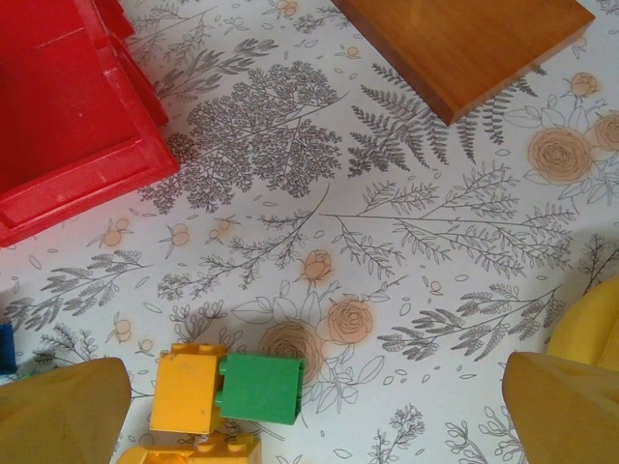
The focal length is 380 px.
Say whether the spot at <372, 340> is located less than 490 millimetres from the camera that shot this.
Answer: Yes
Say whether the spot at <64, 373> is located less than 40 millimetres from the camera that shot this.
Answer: No
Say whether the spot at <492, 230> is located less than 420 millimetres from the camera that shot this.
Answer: Yes
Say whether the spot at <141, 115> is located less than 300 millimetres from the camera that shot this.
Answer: Yes
